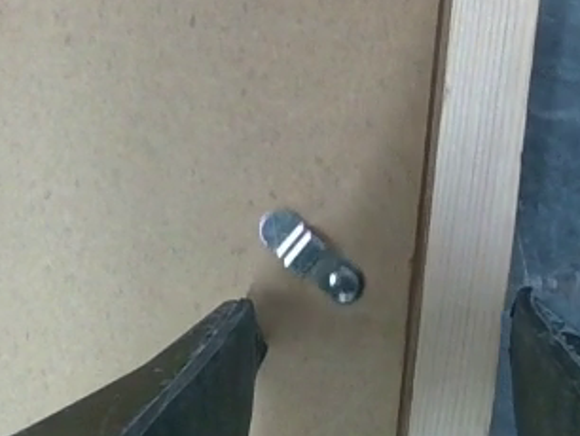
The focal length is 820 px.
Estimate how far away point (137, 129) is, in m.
0.153
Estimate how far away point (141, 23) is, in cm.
15.1
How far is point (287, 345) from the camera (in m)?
0.160
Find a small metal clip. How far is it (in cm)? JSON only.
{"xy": [308, 256], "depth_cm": 15.7}
